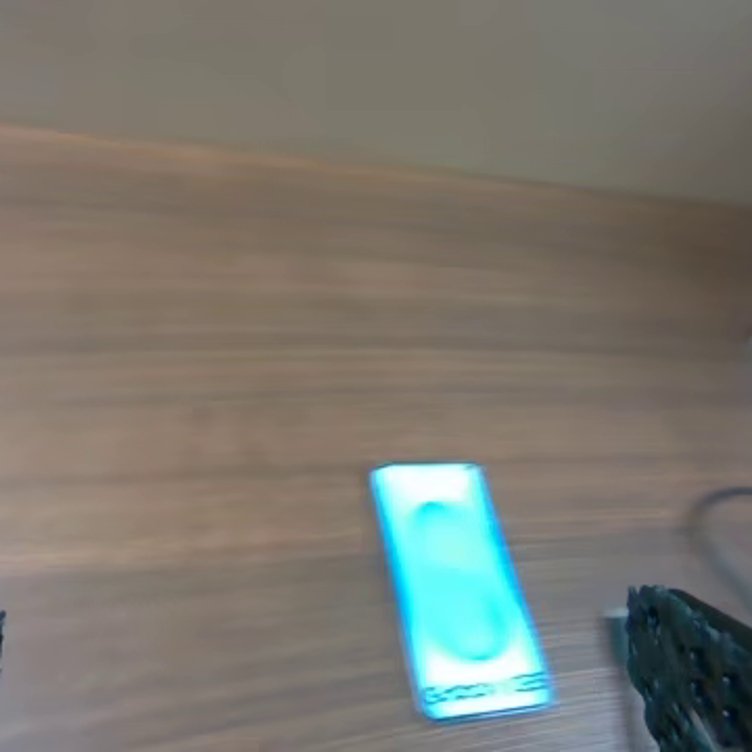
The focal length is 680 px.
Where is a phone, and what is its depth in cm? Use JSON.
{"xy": [481, 675], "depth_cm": 34.6}
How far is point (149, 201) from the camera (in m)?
0.519
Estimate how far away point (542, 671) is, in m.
0.355
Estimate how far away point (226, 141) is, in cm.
59.6
